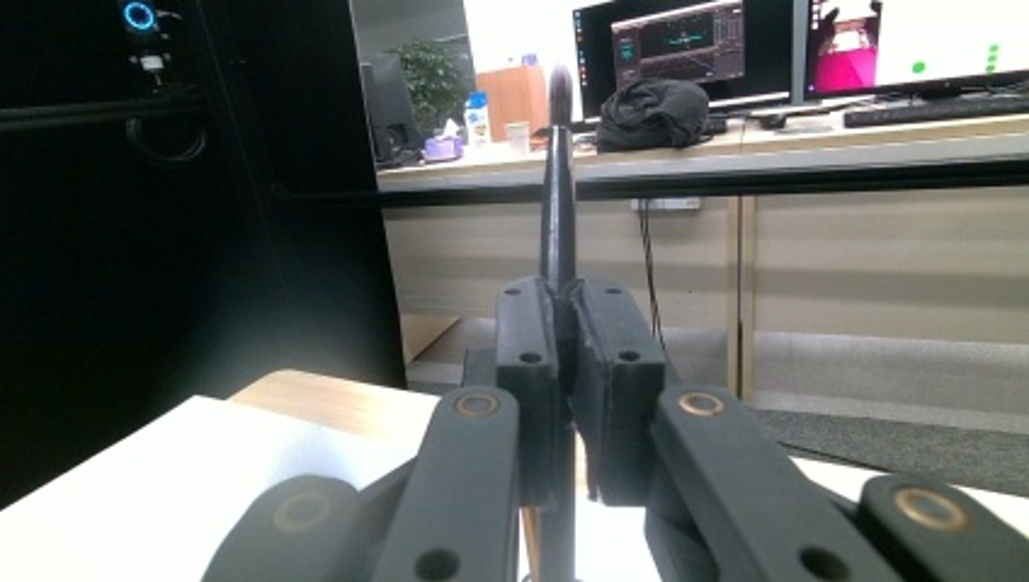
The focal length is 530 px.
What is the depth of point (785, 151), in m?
1.193
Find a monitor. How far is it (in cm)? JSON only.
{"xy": [717, 42], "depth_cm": 147.0}
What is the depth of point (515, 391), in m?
0.079
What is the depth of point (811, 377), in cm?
157.3
